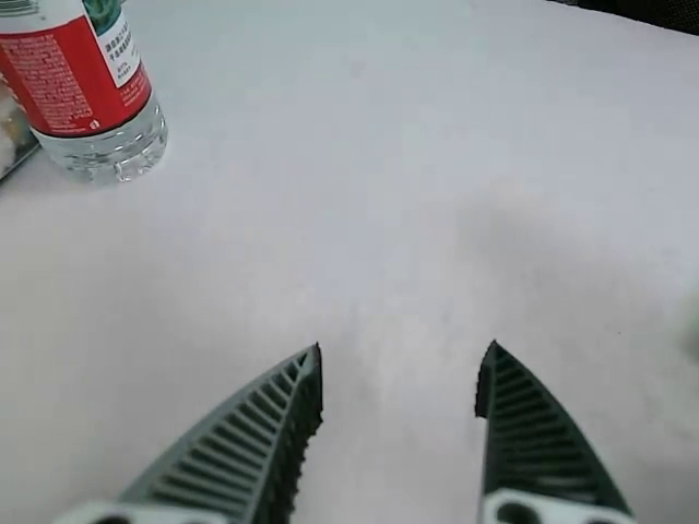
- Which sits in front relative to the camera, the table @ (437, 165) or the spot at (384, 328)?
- The spot at (384, 328), I think.
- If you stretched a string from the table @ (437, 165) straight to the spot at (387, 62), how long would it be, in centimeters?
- They're about 7.6 cm apart.
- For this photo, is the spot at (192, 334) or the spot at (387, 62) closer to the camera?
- The spot at (192, 334), I think.
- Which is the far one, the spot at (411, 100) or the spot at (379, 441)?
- The spot at (411, 100).
